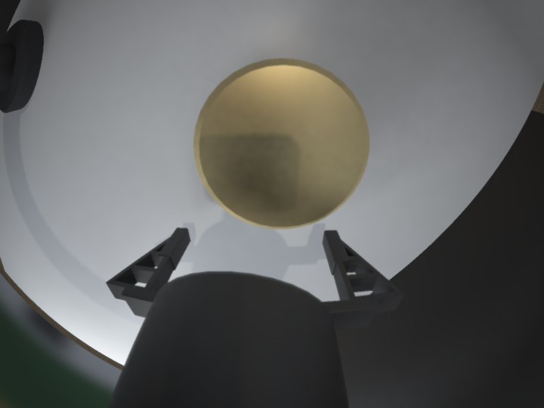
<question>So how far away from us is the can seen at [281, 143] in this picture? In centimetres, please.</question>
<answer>9.1</answer>
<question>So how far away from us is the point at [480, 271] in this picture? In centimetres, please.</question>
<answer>30.2</answer>
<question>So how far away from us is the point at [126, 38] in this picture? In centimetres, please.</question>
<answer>8.6</answer>
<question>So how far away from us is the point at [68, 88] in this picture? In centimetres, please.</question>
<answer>9.3</answer>
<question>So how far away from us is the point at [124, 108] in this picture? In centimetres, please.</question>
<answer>10.8</answer>
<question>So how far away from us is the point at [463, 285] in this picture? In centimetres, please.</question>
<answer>32.4</answer>
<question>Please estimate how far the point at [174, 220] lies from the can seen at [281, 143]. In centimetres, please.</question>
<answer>10.1</answer>
